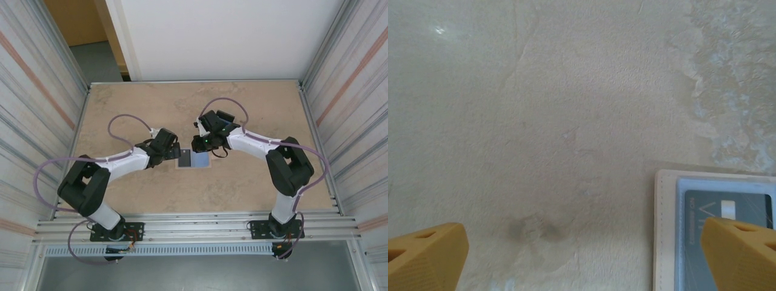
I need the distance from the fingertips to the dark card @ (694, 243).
about 0.080 metres
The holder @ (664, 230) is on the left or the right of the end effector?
right
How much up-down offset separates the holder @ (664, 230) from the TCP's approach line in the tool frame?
down by 0.034 metres
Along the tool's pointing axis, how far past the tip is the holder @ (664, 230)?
about 0.033 metres
